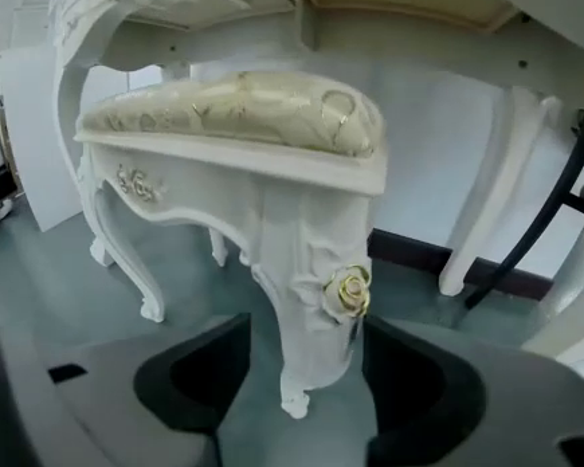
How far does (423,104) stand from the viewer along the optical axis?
35.6 cm

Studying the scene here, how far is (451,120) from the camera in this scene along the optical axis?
1.142 feet

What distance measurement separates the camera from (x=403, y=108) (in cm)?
38.1

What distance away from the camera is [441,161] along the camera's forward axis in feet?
1.330

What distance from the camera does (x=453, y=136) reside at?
365mm

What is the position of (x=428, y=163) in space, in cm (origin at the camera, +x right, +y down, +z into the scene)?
(33.8, -16.9, 42.0)

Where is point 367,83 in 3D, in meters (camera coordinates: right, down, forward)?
(0.173, -0.346, 0.379)

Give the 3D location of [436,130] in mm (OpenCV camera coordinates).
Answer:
(342, -238, 376)

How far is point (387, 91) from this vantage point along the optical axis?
0.373 metres

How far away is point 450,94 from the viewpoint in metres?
0.315

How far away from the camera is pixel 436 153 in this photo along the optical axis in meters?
0.401

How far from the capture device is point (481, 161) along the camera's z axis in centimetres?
35.6
